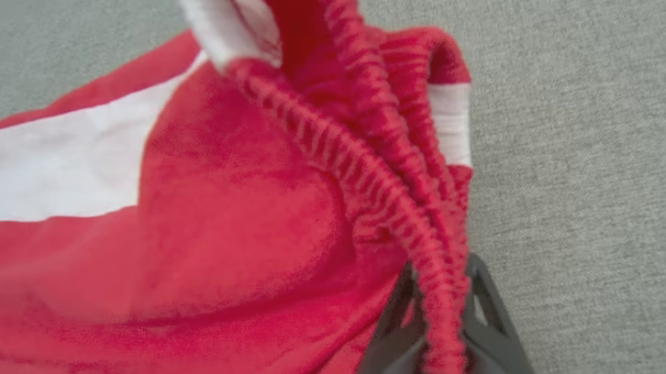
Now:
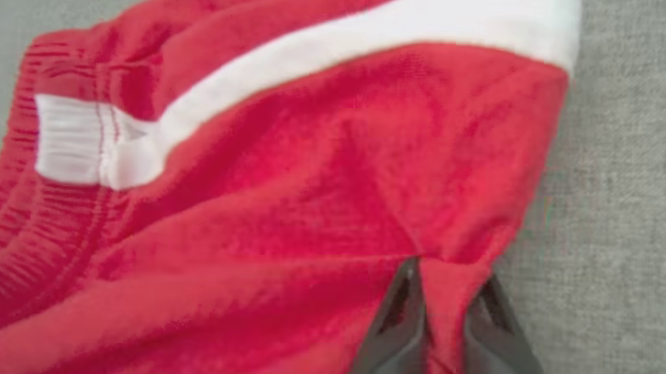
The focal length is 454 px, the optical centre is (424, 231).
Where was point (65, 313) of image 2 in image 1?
out of view
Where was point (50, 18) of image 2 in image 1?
out of view
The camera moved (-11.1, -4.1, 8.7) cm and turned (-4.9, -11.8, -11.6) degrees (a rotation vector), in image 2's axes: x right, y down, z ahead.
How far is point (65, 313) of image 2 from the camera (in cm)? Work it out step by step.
In image 1: out of view, so can't triangulate
Estimated depth ≈ 10.9 cm
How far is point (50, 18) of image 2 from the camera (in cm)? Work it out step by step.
In image 1: out of view, so can't triangulate
Estimated depth ≈ 23.9 cm
